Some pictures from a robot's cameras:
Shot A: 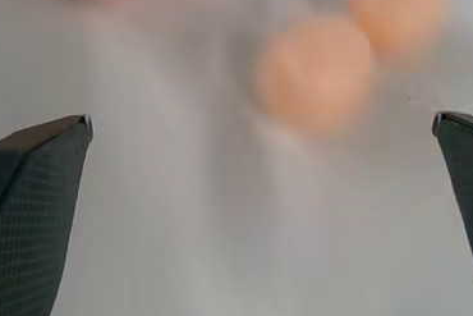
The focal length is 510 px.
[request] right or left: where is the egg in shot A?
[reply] right
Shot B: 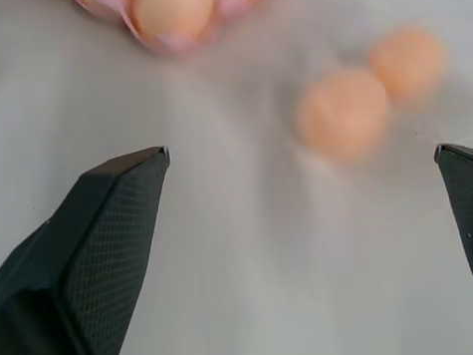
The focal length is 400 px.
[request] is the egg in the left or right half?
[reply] right
